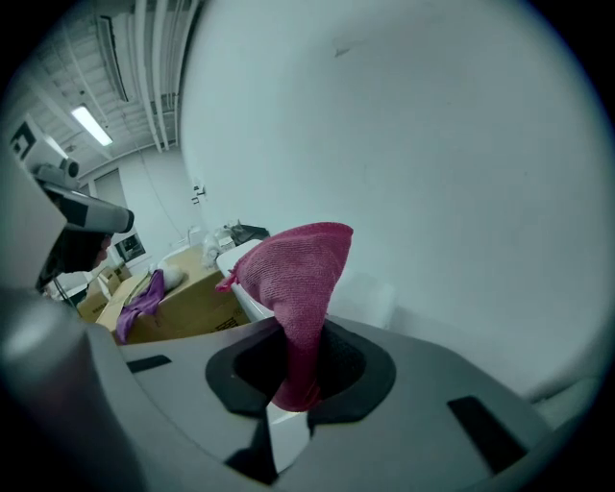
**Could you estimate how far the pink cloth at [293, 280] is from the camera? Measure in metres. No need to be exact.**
Roughly 0.09 metres

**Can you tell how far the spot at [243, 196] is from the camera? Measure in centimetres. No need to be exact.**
Roughly 60 centimetres

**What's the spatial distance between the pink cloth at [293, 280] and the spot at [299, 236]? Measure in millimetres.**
Roughly 31 millimetres

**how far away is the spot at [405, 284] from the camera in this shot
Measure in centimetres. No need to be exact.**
Roughly 23 centimetres

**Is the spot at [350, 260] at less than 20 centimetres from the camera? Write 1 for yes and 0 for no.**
0

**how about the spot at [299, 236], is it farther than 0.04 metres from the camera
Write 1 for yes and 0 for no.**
1

